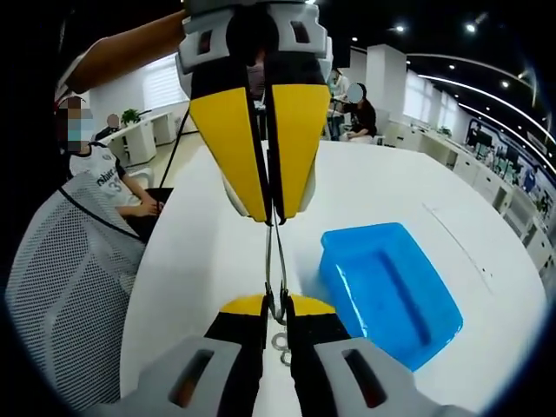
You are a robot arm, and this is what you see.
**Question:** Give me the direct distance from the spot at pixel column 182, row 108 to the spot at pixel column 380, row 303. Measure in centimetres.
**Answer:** Roughly 466.7 cm.

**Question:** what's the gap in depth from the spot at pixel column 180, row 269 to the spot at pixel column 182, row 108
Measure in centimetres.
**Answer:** Roughly 312.1 cm.

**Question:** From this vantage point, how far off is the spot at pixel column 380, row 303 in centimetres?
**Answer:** Roughly 17.0 cm.

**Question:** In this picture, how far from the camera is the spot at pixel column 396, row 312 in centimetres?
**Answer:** Roughly 15.8 cm.

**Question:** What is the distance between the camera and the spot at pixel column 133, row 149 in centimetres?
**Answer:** Roughly 237.4 cm.

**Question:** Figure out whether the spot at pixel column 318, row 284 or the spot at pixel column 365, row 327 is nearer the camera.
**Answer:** The spot at pixel column 365, row 327.

